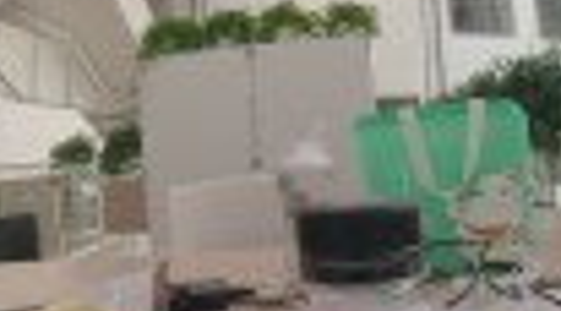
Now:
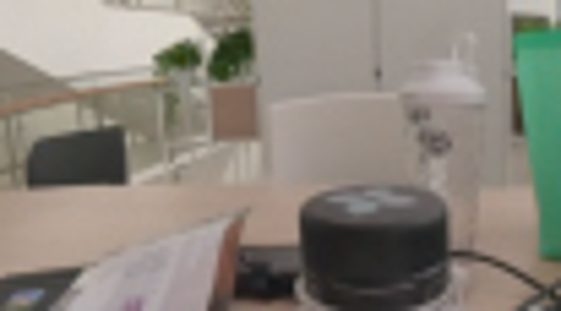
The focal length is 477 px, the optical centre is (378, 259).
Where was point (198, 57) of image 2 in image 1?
[89, 152]
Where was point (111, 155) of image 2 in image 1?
[26, 238]
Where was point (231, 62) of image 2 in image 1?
[121, 157]
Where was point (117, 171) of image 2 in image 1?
[32, 253]
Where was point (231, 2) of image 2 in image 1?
[116, 99]
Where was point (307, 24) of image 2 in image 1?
[190, 119]
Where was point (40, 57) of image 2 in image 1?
out of view
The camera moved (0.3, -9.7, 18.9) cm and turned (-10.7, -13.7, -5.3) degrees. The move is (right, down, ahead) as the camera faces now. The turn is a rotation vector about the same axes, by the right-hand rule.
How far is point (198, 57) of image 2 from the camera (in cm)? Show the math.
Match in image 1: (89, 152)
Lens distortion: too large to triangulate
Depth ≈ 294.5 cm
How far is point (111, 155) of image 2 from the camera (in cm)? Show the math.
Match in image 1: (26, 238)
Lens distortion: too large to triangulate
Depth ≈ 137.9 cm
